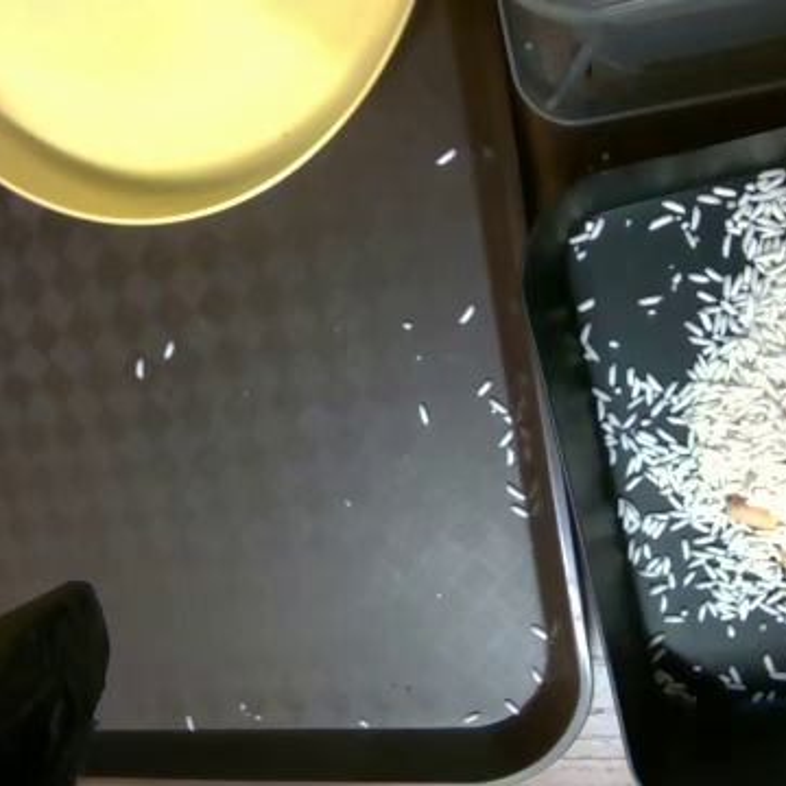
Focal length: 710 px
Q1. Please tell me how far I should go up or down in the gripper's frame to center on the black tray at <721, 741>.
[A] 0.129 m up
[B] 0.129 m down
A1. B

Q2. If the end effector travels 0.04 m straight along where it's pointed, does it stop short of the black tray at <721, 741>?
[A] No
[B] Yes
A2. B

Q3. Is the black tray at <721, 741> on the gripper's right or left side?
[A] right
[B] left
A3. A

